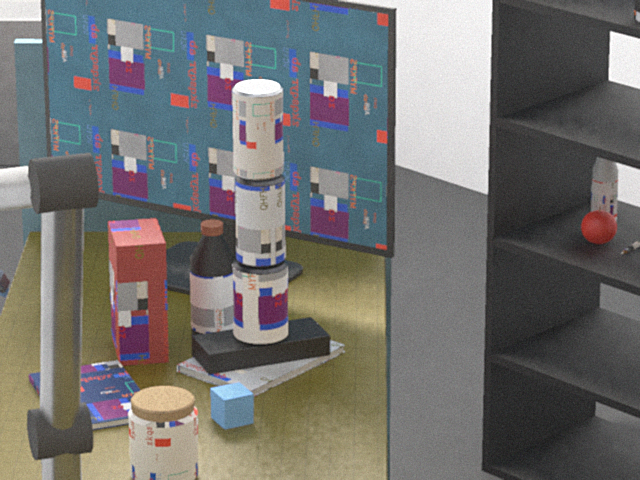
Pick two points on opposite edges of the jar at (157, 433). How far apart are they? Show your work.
Actual size: about 8.3 cm
Edges: (129, 433), (197, 433)
Apparent size = 197 - 129 = 68 px
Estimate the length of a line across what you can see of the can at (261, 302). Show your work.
Actual size: about 7.3 cm
Edges: (233, 302), (287, 302)
Apparent size = 287 - 233 = 54 px
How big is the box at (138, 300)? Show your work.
Actual size: about 19.9 cm
Edges: (136, 220), (141, 364)
Apparent size = sqrt((141 - 136)^2 + (364 - 220)^2) = 144 px
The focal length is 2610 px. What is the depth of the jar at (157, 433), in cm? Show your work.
Depth = focal length * actual size / apparent size = 2610 * 8.3 / 68 = 318.6 cm
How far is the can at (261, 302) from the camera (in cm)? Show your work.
Depth = focal length * actual size / apparent size = 2610 * 7.3 / 54 = 352.8 cm
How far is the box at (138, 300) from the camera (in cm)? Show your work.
Depth = focal length * actual size / apparent size = 2610 * 19.9 / 144 = 360.7 cm
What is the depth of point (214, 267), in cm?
359.8
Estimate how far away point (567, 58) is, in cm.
460.7
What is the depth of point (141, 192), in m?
3.89
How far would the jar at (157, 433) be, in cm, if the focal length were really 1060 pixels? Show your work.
Depth = focal length * actual size / apparent size = 1060 * 8.3 / 68 = 129.4 cm
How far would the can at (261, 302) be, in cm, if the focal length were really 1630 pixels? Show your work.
Depth = focal length * actual size / apparent size = 1630 * 7.3 / 54 = 220.4 cm
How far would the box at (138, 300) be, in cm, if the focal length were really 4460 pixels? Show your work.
Depth = focal length * actual size / apparent size = 4460 * 19.9 / 144 = 616.3 cm
